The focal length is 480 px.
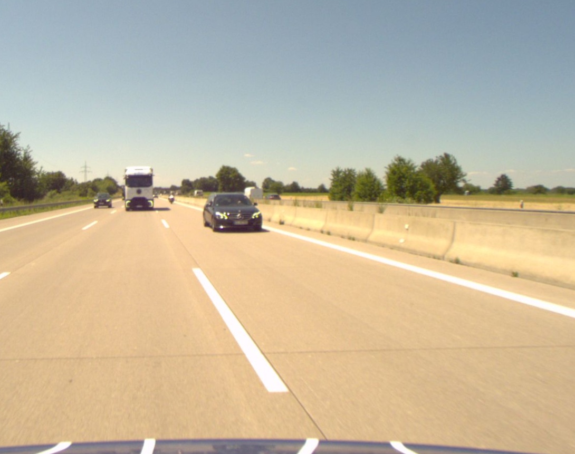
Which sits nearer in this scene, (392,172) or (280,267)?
(280,267)

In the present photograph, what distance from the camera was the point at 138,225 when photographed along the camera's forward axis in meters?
22.5

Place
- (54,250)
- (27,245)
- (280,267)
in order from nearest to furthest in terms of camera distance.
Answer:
(280,267) → (54,250) → (27,245)

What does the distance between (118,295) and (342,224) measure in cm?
1015

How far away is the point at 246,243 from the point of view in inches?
592

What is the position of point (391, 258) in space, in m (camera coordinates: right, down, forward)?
(2.21, 0.72, 12.40)

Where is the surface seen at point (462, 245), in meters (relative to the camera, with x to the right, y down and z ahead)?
(3.22, 0.35, 10.93)

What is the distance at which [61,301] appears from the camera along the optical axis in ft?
22.4

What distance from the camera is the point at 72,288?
7.77 metres

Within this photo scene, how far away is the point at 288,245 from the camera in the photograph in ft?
47.9

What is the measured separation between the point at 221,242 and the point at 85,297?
829cm

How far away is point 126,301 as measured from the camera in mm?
6997

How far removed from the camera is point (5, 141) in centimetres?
6095

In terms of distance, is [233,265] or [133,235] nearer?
[233,265]

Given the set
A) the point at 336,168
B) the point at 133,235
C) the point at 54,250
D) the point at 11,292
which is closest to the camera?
the point at 11,292

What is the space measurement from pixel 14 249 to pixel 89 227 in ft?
28.9

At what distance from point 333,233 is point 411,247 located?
464 cm

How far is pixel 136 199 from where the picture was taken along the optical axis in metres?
39.9

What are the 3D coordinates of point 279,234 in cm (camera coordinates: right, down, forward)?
(-46, 29, 1805)

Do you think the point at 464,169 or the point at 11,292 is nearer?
the point at 11,292

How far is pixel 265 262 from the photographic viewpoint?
1126cm

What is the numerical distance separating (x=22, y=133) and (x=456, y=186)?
69340 mm

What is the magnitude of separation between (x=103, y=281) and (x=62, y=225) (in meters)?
16.1
